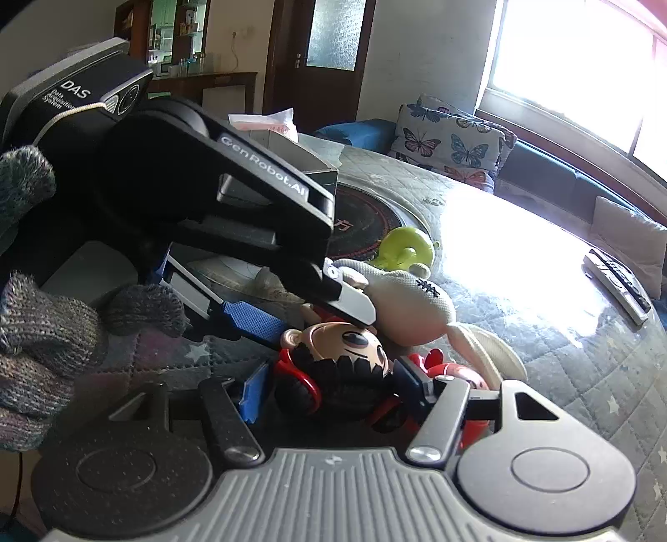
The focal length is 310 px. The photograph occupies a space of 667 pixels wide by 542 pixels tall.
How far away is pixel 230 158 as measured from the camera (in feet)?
0.310

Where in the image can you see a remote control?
[616, 284]

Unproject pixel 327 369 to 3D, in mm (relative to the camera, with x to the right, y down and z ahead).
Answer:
(-2, 32, 119)

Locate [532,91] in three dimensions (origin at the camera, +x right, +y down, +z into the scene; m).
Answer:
(1.620, -1.591, 1.746)

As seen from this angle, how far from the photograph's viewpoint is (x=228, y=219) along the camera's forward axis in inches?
4.81

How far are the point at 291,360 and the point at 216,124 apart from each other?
0.099m

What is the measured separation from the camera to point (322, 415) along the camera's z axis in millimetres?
120

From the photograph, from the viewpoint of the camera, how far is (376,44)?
1576 mm

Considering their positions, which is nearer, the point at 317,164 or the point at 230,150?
the point at 230,150

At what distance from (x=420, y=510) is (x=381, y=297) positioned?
0.166 metres

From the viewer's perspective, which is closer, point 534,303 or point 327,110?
point 534,303

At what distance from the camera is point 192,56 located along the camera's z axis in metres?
2.000

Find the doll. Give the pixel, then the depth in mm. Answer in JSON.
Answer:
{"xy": [337, 350], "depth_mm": 127}

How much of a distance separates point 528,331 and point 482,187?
1.383 metres

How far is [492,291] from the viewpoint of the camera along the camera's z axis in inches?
11.52

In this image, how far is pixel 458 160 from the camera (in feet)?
4.635

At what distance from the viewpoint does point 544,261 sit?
37.0 cm

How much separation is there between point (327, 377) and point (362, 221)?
0.271 m

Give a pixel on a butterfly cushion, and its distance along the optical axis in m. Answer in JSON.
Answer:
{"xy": [454, 138], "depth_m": 1.398}

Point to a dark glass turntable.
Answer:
(367, 217)

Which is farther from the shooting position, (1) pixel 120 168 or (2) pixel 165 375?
(2) pixel 165 375
